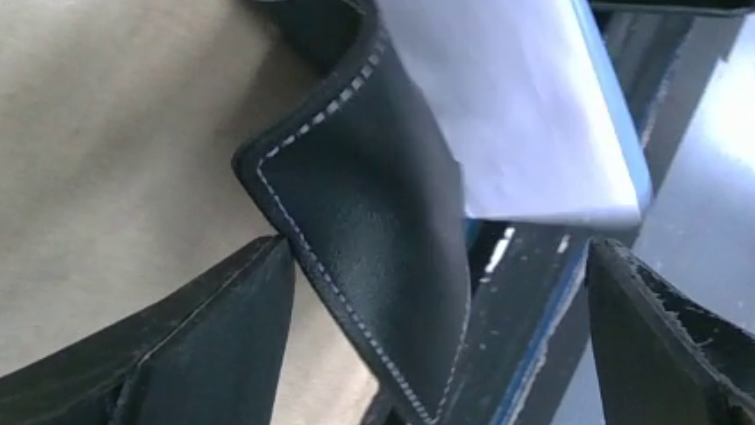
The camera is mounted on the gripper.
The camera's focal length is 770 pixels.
gripper to the card holder seen at 347,173: go left or go right? Format: JSON
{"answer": "left"}
